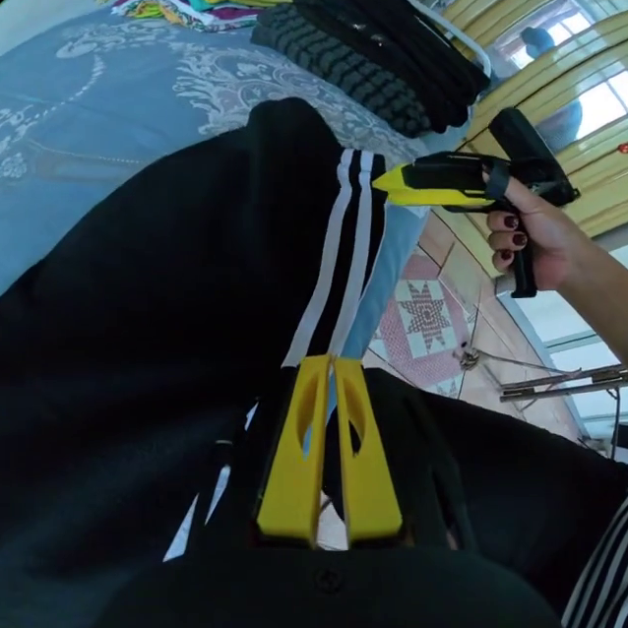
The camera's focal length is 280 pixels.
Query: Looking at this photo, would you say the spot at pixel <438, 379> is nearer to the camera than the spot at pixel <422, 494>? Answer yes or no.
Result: no
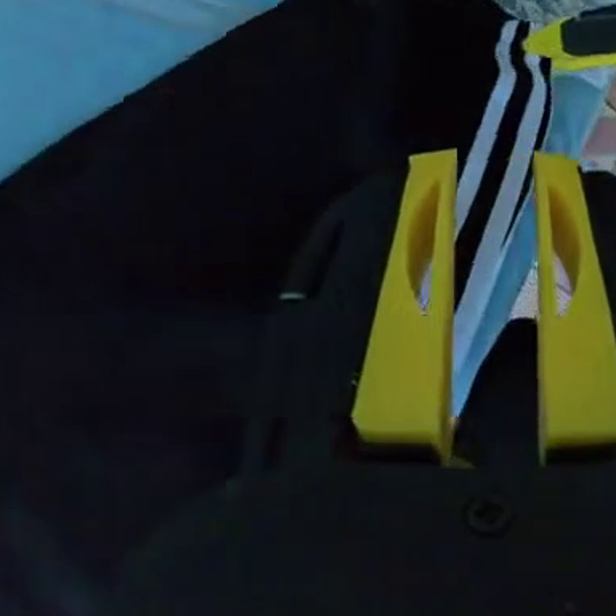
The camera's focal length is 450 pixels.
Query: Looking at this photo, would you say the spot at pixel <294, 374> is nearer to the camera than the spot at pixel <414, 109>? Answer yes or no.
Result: yes
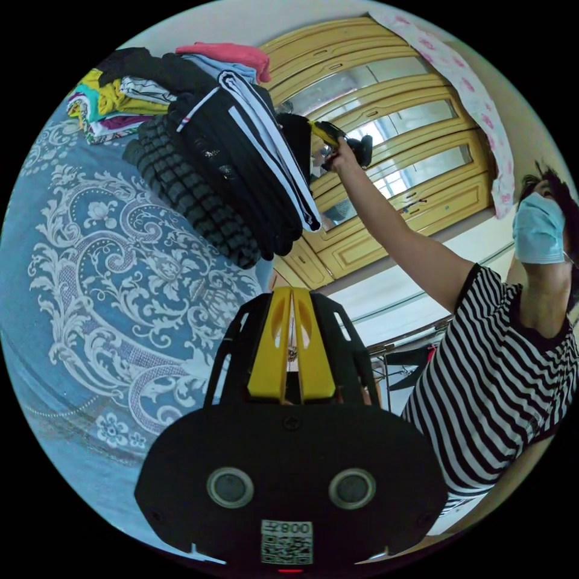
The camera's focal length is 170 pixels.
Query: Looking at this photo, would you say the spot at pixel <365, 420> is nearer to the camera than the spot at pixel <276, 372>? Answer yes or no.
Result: yes
